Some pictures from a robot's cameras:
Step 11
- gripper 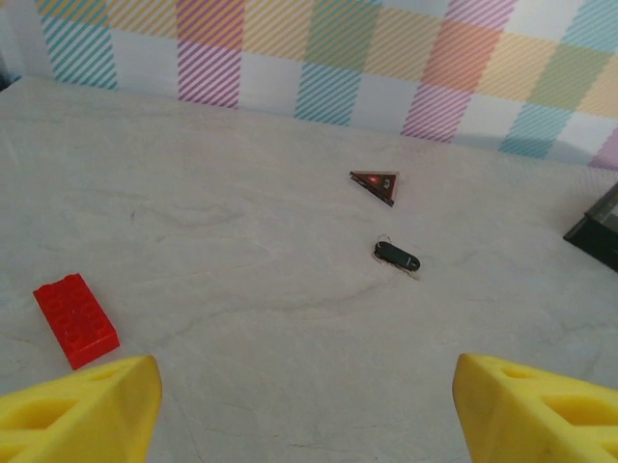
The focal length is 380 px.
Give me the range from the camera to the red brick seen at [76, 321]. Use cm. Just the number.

25.5

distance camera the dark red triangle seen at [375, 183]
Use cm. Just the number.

46.9

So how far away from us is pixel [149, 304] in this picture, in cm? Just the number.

29.7

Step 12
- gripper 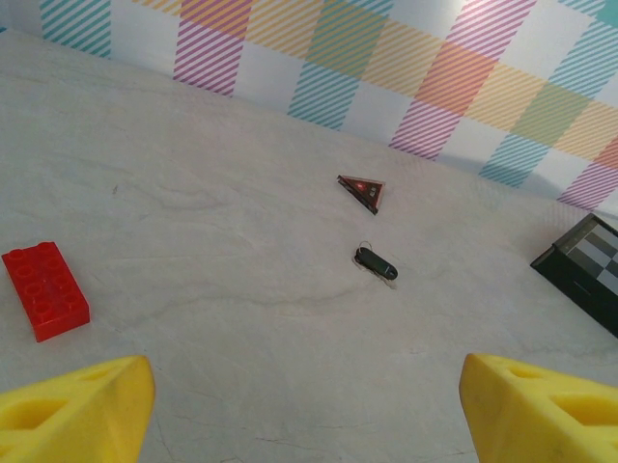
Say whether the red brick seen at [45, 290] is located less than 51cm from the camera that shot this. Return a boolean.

true

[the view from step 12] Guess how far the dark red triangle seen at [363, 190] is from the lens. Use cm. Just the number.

47.6

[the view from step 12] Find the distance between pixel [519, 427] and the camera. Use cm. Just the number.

7.0

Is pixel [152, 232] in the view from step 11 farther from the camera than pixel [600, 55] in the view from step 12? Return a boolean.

false

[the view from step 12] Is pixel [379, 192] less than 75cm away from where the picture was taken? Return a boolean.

true

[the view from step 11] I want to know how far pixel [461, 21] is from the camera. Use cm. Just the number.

50.6

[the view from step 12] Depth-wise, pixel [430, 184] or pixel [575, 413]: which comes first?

pixel [575, 413]

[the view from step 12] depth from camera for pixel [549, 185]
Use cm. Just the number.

68.3

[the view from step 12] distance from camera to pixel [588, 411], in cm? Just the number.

7.2

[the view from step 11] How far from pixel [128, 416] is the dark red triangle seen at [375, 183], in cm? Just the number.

42.2

